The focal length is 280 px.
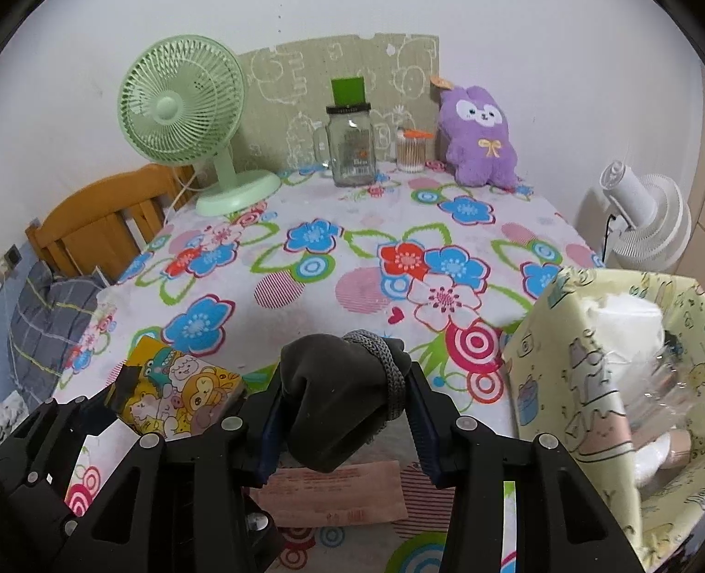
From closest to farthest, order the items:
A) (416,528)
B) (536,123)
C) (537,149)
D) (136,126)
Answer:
(416,528)
(136,126)
(536,123)
(537,149)

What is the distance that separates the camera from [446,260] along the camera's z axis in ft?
0.97

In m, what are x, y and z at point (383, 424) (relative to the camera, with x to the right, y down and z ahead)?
(0.012, 0.052, 0.098)

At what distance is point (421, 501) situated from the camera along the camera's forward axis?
0.13 metres

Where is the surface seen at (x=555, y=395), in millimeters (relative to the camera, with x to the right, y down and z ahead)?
(104, 54, 110)

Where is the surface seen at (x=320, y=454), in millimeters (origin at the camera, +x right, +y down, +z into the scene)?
(-11, 59, 88)

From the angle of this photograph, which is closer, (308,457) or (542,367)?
(308,457)

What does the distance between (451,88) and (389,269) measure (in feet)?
1.37

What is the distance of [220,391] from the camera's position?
10.7cm

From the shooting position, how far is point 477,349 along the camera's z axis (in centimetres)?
20.8

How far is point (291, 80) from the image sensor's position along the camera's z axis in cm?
44.8

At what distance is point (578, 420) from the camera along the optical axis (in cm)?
8.4

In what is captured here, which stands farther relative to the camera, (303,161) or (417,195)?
(303,161)

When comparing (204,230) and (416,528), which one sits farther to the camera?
(204,230)

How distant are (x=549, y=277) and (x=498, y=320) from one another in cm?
10.6

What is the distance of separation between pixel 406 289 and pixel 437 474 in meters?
0.21

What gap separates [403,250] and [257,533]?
29.5cm

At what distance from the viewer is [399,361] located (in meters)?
0.10

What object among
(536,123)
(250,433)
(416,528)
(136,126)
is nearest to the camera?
(250,433)

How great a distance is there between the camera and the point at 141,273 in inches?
13.54

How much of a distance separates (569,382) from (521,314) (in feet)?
0.46

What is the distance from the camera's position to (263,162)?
1.854 ft

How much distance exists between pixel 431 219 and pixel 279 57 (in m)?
0.44
